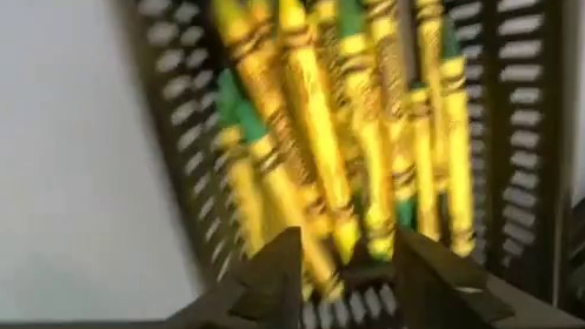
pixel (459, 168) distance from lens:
141 mm
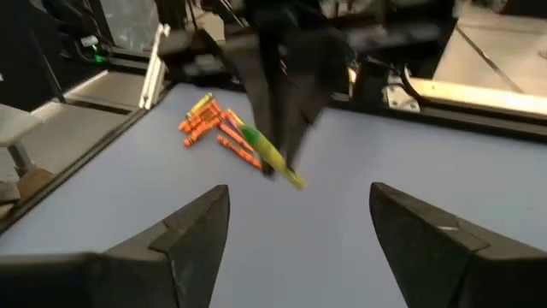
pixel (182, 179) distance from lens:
346 mm
